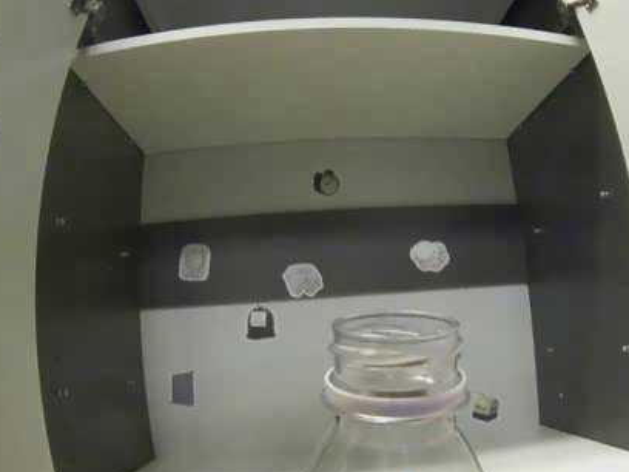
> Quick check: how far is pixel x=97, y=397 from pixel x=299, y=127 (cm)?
41.1
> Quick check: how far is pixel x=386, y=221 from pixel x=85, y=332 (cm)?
37.8
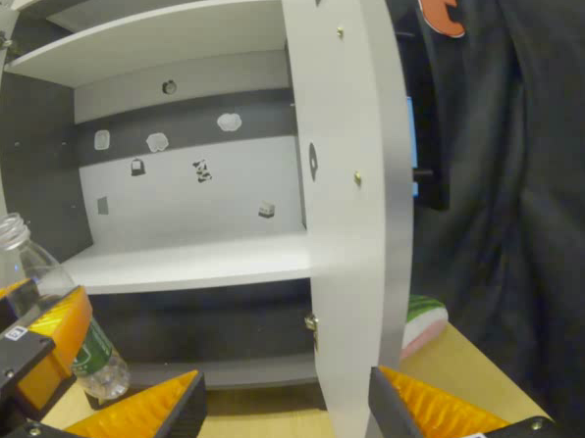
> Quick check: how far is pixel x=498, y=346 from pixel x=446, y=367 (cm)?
58.5
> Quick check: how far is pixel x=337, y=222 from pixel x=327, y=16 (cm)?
17.4
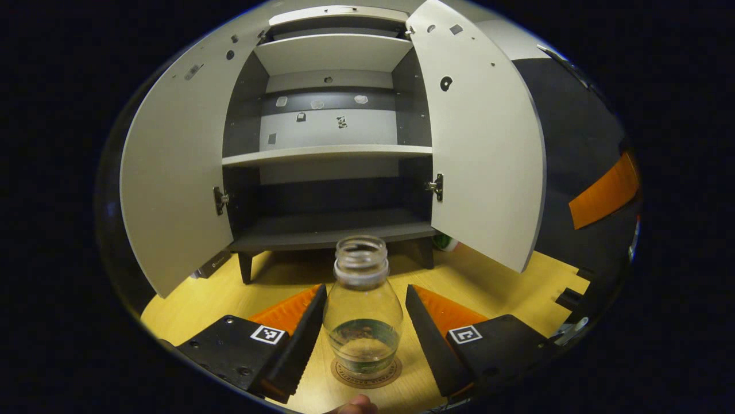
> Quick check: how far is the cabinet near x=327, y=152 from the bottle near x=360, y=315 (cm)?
29.4
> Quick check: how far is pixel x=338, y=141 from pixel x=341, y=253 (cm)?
57.1
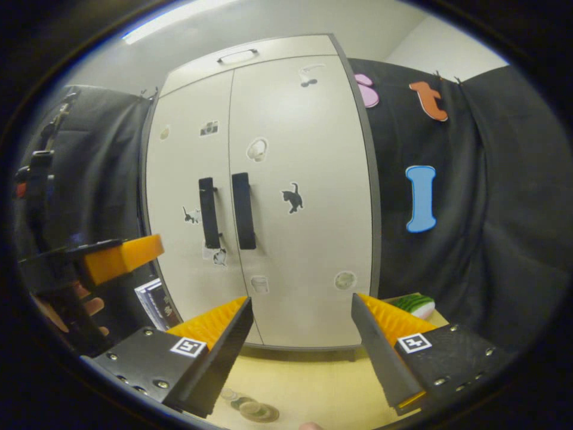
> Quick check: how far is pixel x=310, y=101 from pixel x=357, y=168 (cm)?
17.2
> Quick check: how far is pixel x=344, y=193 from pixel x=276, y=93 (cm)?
26.5
